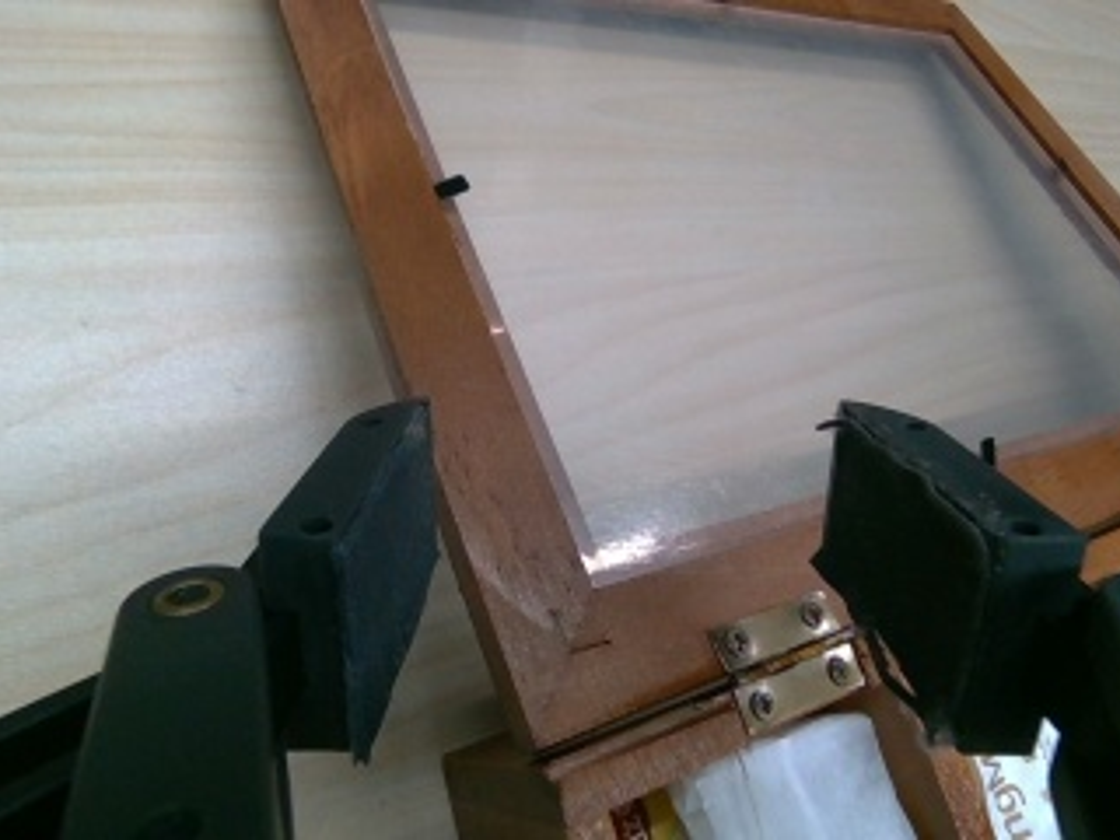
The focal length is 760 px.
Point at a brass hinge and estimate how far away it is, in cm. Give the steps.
Pixel: (785, 649)
Opposite edges: (770, 612), (809, 713)
Size in the image = √((809 - 770)² + (713 - 612)²) = 108 px
Real size ≈ 1.6 cm
Depth = focal length · real size / size in the image = 760 · 1.6 / 108 = 11.3 cm
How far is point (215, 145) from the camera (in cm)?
16.0
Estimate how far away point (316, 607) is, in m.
0.069
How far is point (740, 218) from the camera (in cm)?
22.1
